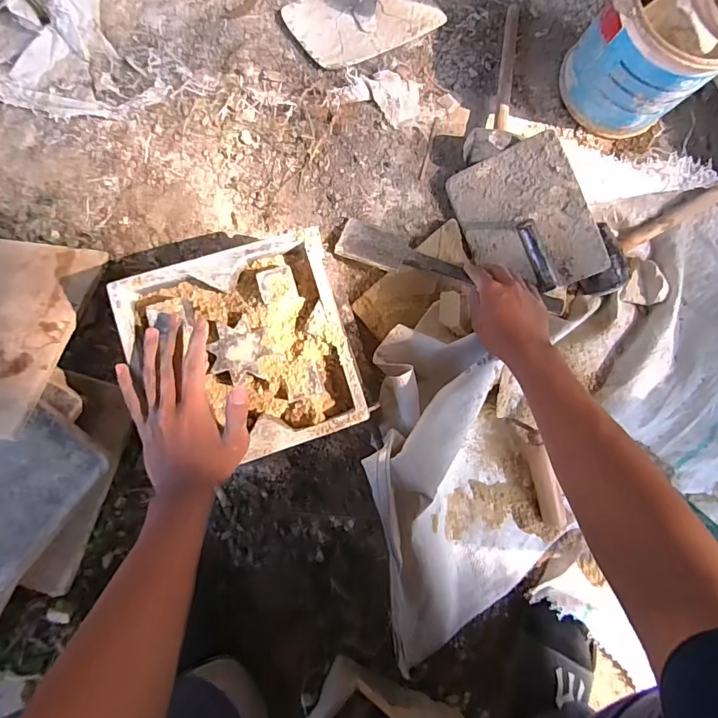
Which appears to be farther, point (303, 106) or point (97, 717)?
point (303, 106)

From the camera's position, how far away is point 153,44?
615 millimetres

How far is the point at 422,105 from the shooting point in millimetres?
636

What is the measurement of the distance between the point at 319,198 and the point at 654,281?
512mm

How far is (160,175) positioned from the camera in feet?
2.055

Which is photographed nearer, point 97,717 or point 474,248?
point 97,717

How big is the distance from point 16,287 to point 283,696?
23.90 inches

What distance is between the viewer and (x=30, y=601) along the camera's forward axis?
1.971ft

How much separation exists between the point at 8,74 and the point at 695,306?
1043 mm

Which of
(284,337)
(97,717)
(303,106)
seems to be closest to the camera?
(97,717)

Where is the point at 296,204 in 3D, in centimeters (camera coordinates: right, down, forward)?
(-8.9, -23.1, 63.0)

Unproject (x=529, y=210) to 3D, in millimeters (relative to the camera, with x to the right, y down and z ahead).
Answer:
(241, -212, 584)

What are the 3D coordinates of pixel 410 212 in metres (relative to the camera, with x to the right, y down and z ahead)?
(0.079, -0.223, 0.636)

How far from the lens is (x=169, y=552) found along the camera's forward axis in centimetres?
39.7

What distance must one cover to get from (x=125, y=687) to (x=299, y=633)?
36.1 centimetres

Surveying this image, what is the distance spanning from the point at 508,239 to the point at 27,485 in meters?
0.668

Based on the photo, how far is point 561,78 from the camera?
627mm

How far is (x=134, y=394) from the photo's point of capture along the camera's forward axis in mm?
491

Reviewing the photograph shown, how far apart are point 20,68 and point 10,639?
2.381ft

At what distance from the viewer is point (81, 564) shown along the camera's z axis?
0.615 m

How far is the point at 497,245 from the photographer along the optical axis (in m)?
0.612

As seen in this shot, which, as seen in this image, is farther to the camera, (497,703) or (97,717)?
(497,703)

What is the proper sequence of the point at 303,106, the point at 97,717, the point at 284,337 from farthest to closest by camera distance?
the point at 303,106
the point at 284,337
the point at 97,717
